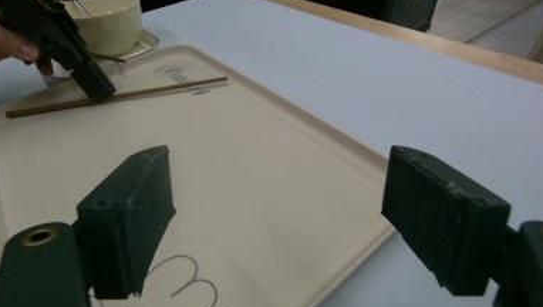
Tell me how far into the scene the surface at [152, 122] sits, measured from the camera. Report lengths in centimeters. Estimated at 31.7 centimeters.
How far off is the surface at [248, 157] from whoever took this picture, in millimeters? Roughly 271 millimeters from the viewpoint.
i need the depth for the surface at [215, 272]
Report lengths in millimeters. 194 millimeters from the camera.
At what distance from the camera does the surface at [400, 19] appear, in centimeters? 149.2 centimeters from the camera.
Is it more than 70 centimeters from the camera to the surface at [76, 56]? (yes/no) no
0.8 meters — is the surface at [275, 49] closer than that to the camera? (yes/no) yes
